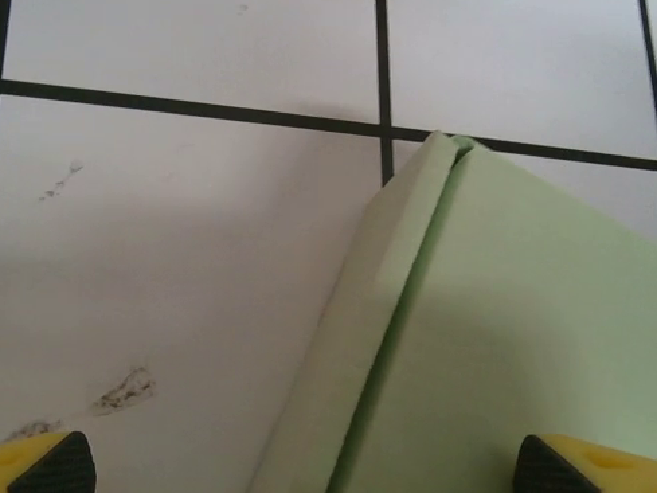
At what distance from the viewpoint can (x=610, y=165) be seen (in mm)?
173

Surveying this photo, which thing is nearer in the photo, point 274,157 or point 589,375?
point 589,375

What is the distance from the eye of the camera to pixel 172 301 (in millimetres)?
122

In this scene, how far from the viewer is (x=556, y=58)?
177mm

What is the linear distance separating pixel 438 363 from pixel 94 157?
0.298 feet

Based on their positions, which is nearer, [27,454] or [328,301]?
[27,454]

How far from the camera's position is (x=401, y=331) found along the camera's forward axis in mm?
97

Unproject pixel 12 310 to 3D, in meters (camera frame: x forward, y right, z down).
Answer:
(0.111, -0.069, 0.014)

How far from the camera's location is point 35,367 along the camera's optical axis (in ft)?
0.360

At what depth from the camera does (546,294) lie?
107mm

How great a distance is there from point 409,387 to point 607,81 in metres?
0.141

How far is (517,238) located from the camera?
0.353ft

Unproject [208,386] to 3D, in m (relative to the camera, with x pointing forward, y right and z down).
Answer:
(0.120, -0.028, 0.032)

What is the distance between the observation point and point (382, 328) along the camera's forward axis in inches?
3.84

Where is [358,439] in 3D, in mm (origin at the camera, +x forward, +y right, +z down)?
(91, 5, 33)

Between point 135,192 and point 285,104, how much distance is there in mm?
46

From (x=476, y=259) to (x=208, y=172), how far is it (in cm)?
6.8

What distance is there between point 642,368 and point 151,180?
11.6 centimetres

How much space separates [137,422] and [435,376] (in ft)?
0.215

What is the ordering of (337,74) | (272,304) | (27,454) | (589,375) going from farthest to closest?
(337,74)
(272,304)
(589,375)
(27,454)

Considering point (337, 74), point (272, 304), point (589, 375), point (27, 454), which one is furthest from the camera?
point (337, 74)

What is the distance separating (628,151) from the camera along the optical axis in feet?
0.580

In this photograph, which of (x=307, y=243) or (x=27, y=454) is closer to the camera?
(x=27, y=454)
